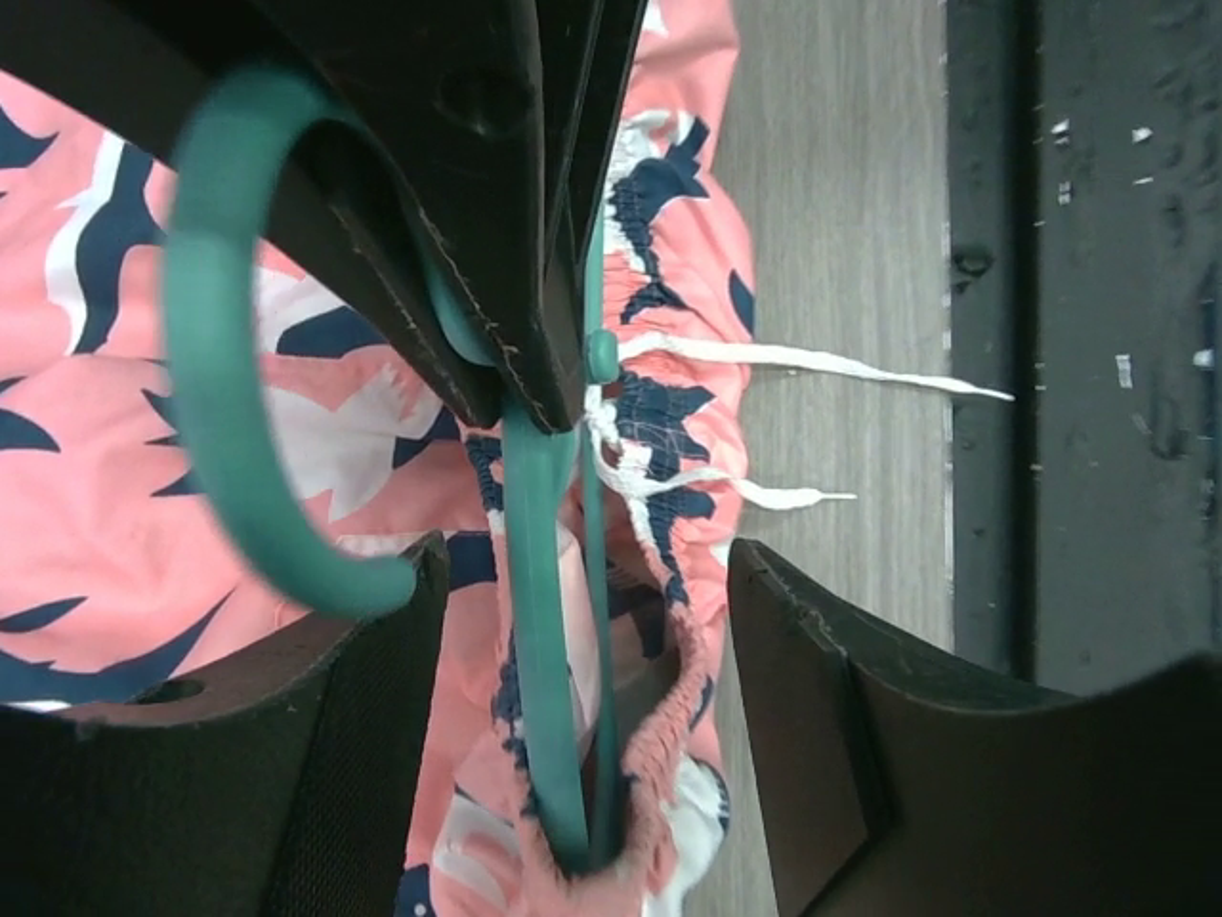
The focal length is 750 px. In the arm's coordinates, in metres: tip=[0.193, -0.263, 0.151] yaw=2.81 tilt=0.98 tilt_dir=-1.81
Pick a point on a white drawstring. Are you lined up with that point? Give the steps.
White drawstring: pixel (631, 478)
Spot straight below the gripper: (632, 547)
Gap right in the image: about 0.000 m
Gap up in the image: about 0.021 m
Image right, in the arm's axes = (cos(yaw), sin(yaw)) = (cos(2.81), sin(2.81)) = (-0.946, 0.326)
Image up, in the arm's axes = (-sin(yaw), cos(yaw)) = (-0.326, -0.946)
Move = gap right * image right + gap up * image up = 0.000 * (-0.946, 0.326) + 0.021 * (-0.326, -0.946) = (-0.007, -0.020) m
Target = tip + move = (0.193, -0.263) + (-0.007, -0.020) = (0.186, -0.283) m
Length of the move = sqrt((-0.007)^2 + (-0.020)^2) = 0.021 m
Lined up (within 0.02 m)? 0.021 >= 0.02, so no
